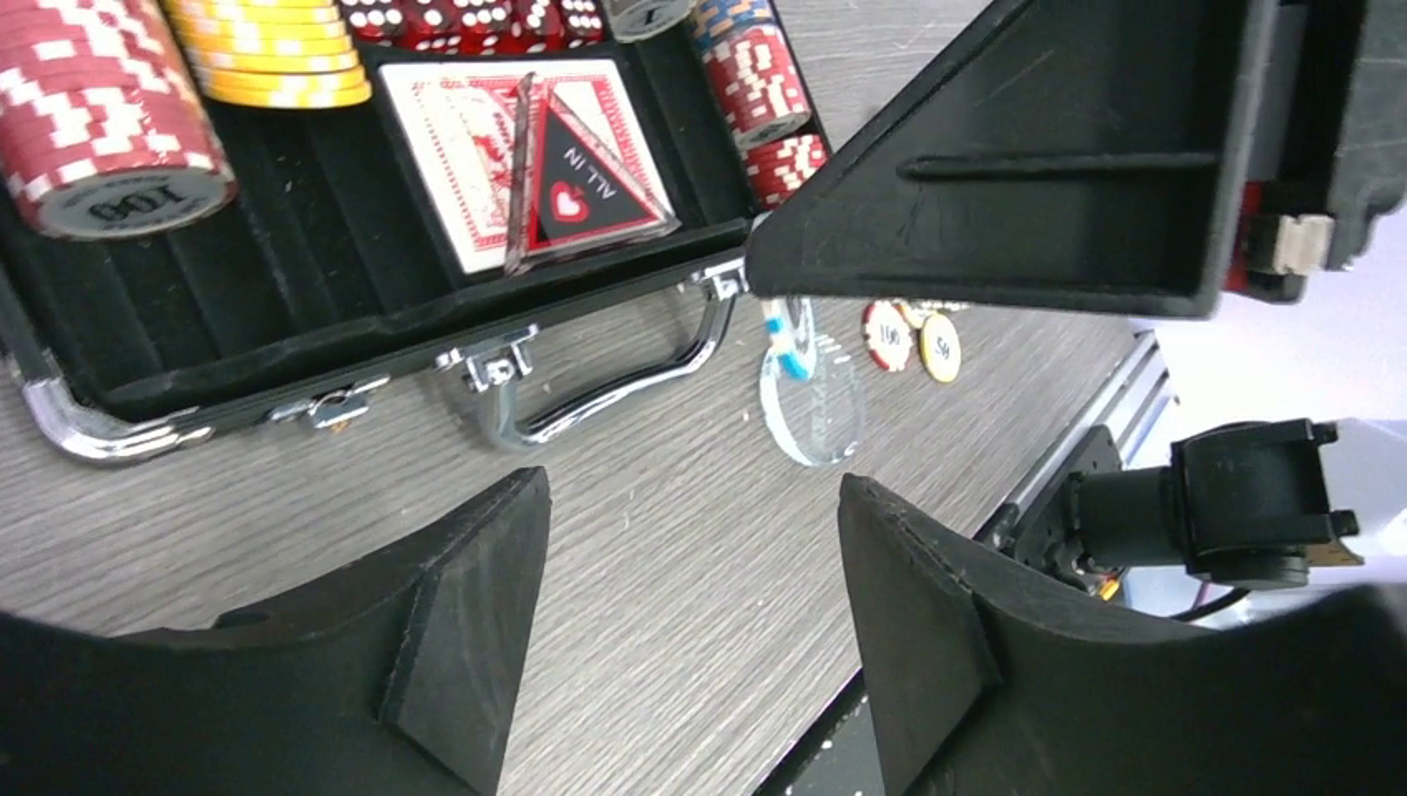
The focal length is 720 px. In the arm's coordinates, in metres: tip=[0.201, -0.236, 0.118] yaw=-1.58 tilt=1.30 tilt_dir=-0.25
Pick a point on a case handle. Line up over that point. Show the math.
Case handle: at (515, 431)
Spot straight below the gripper: (478, 542)
Error right in the image: about 0.003 m
Error up in the image: about 0.033 m
Image right, in the arm's axes = (cos(yaw), sin(yaw)) = (cos(-1.58), sin(-1.58)) = (-0.009, -1.000)
Image up, in the arm's axes = (-sin(yaw), cos(yaw)) = (1.000, -0.009)
Move = error right * image right + error up * image up = 0.003 * (-0.009, -1.000) + 0.033 * (1.000, -0.009) = (0.033, -0.003) m
Target = tip + move = (0.201, -0.236) + (0.033, -0.003) = (0.234, -0.239) m
Distance to move = sqrt(0.033^2 + (-0.003)^2) = 0.033 m
Lined up before moving (within 0.02 m)? 0.033 >= 0.02, so no
